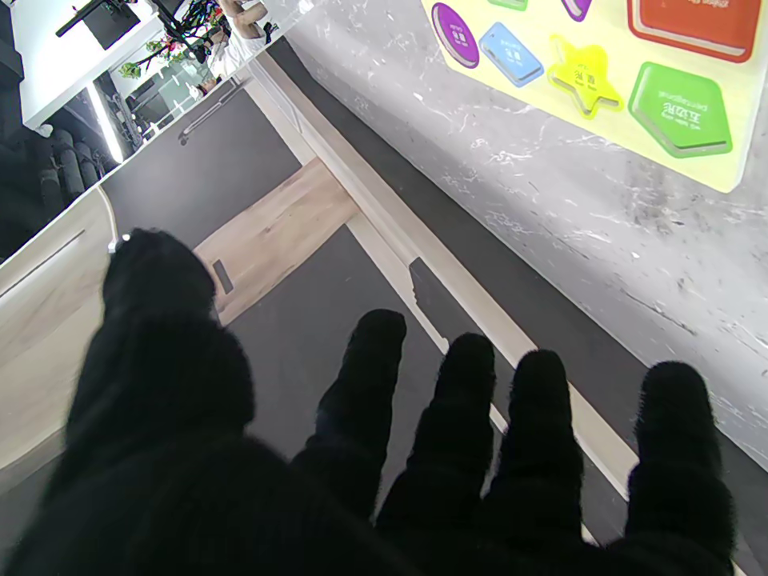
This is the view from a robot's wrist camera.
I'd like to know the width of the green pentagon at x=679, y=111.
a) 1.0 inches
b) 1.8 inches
b)
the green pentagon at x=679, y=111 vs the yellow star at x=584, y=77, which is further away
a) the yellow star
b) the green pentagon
a)
